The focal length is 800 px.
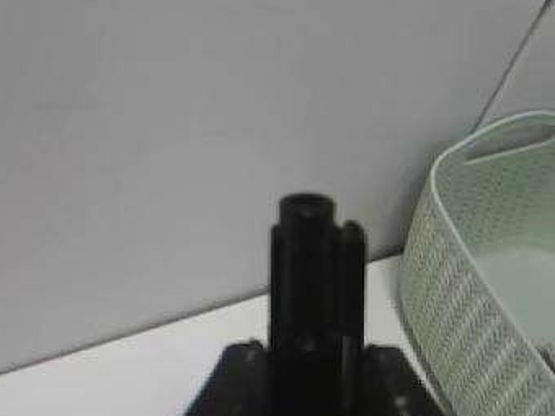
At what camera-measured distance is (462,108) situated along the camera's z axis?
37.6cm

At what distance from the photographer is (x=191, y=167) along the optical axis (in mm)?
315

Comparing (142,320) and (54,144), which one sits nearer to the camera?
(54,144)

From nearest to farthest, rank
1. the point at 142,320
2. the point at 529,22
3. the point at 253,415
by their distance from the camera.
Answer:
the point at 253,415 < the point at 529,22 < the point at 142,320

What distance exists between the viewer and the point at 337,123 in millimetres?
338

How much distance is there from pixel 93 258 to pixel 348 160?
4.72 inches

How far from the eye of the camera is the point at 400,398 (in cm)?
9.9

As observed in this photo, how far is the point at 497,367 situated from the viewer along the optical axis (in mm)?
343

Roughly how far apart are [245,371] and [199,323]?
295mm

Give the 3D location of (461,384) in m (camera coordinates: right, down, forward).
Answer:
(0.086, 0.082, 0.375)

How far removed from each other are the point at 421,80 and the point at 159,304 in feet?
0.524

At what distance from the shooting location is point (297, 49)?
29.3 centimetres

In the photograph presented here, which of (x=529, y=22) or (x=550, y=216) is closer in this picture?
(x=529, y=22)

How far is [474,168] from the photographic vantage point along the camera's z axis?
0.407 meters

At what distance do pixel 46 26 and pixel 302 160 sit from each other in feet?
0.458

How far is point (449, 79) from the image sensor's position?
353 millimetres

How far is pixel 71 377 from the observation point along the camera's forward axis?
1.199ft

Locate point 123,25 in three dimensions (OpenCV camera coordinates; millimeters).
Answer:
(-48, -57, 249)

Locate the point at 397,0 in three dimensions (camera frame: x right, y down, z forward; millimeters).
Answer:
(45, -77, 298)

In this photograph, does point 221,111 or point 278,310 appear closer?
point 278,310

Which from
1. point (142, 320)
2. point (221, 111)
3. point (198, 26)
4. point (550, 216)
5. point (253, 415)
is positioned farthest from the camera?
point (550, 216)

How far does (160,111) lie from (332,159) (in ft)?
0.323

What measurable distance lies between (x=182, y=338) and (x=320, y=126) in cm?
12.9
